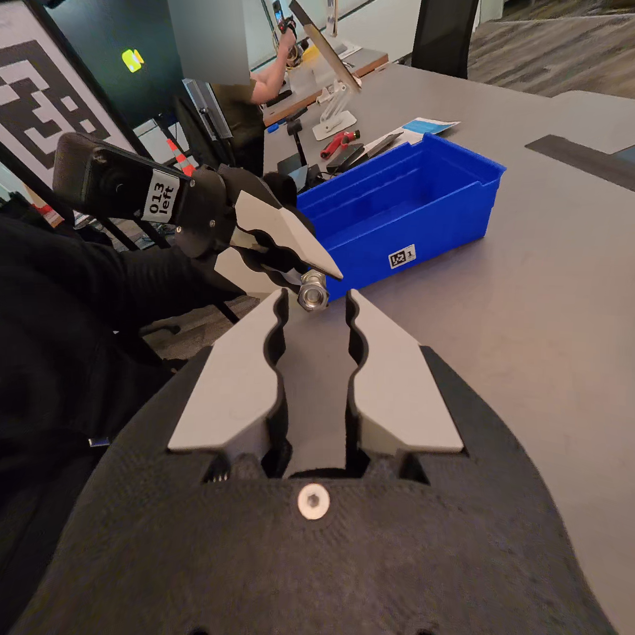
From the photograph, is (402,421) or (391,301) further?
(391,301)

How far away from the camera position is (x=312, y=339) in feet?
1.34

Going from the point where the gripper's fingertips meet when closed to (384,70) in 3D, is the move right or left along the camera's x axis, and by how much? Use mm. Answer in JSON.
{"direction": "right", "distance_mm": 342}

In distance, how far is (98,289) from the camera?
0.36m

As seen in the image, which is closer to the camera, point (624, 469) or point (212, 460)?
point (212, 460)

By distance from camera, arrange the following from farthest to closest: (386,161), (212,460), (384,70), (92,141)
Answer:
(384,70), (386,161), (92,141), (212,460)

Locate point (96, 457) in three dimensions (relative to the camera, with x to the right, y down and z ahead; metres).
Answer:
(-0.195, 0.124, 0.236)

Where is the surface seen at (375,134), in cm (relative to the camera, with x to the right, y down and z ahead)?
(19.1, -60.3, 87.6)

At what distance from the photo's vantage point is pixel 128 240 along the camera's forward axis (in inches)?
93.18

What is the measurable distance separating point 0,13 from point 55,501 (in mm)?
737

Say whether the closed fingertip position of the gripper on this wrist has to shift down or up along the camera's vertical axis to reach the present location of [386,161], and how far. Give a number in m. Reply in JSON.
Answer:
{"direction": "up", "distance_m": 0.272}

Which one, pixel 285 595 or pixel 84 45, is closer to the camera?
pixel 285 595

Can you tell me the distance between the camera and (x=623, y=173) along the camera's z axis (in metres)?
0.39

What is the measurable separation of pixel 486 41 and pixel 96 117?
4.64 m

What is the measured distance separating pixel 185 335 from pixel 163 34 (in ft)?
9.66

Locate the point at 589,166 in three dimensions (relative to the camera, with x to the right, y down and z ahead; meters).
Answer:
(0.428, -0.238, 0.420)

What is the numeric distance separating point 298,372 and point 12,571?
282mm

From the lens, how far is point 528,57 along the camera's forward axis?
2461mm

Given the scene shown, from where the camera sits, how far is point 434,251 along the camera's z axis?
40.7cm

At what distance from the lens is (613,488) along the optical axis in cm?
20.4

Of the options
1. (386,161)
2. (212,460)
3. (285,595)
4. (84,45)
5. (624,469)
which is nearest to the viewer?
(285,595)

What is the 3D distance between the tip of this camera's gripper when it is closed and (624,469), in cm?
27.9

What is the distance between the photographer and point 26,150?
470 mm

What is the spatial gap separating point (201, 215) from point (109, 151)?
6.8cm

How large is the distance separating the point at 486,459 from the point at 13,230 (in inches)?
17.83

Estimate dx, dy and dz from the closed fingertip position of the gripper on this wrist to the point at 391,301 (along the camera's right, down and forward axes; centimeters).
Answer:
(11.0, -0.9, 24.6)

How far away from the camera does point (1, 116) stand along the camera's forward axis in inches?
17.39
